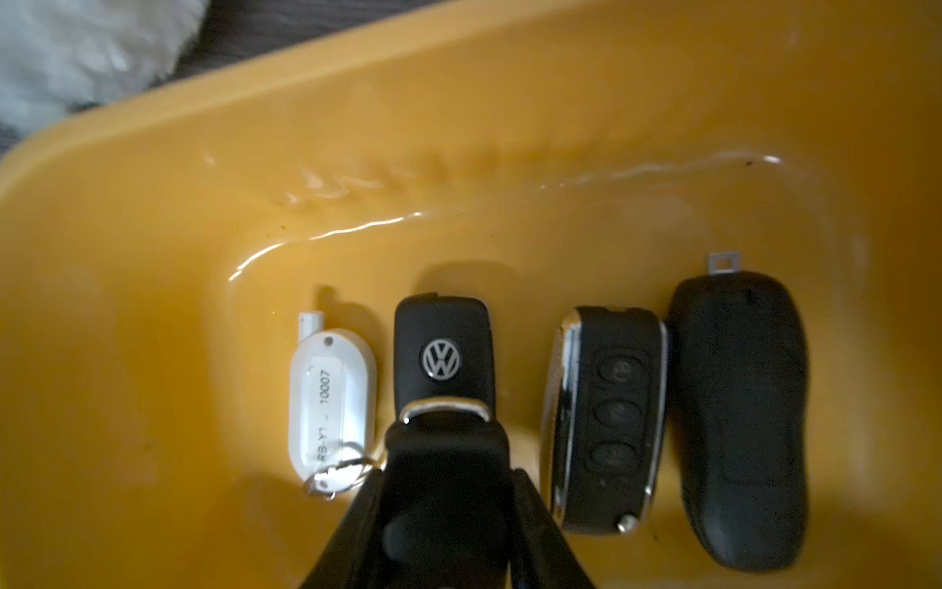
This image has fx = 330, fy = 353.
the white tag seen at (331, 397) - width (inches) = 1.1
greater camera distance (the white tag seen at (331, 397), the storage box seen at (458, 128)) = white tag
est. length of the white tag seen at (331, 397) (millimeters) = 53
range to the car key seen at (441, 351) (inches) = 3.8
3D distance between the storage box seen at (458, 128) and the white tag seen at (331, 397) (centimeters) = 8.7
